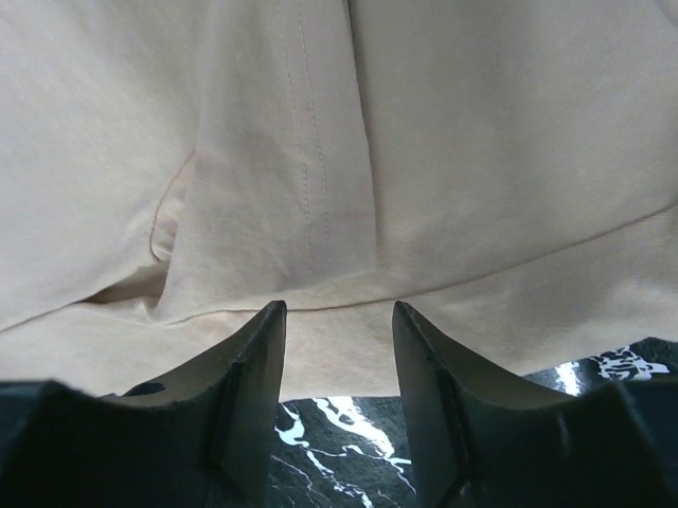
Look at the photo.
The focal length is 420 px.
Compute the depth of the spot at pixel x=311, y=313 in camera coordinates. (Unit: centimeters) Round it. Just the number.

18

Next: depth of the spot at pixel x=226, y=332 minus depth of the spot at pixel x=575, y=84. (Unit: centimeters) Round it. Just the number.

7

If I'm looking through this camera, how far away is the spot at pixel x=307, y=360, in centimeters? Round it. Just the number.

19

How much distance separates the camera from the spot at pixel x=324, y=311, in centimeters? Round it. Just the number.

17

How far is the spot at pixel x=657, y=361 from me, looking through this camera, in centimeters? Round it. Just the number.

17

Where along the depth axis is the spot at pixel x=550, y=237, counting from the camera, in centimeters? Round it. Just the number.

15

